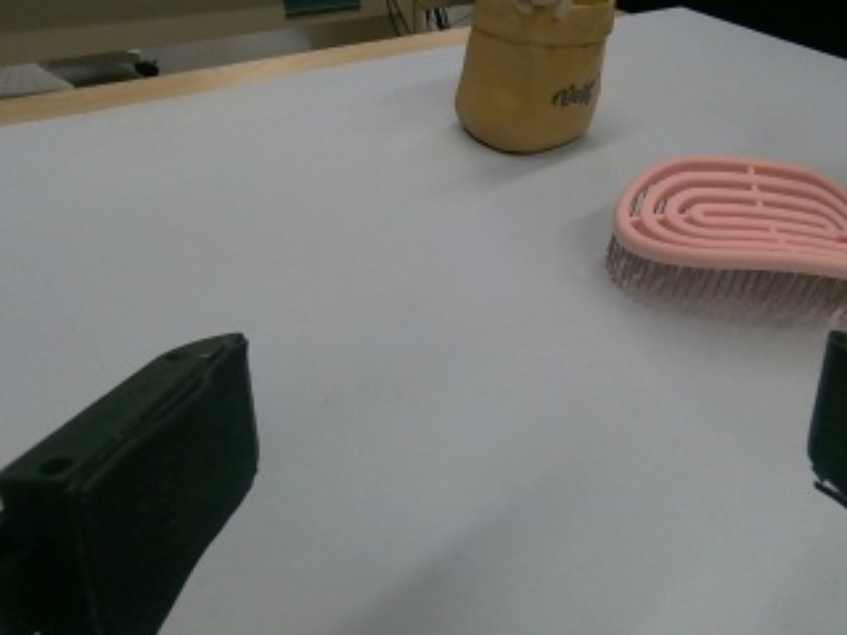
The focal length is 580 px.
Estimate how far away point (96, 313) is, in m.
0.206
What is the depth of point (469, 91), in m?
0.322
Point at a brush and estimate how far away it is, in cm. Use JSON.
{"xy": [745, 236], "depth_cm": 22.1}
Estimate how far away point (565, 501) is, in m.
0.165
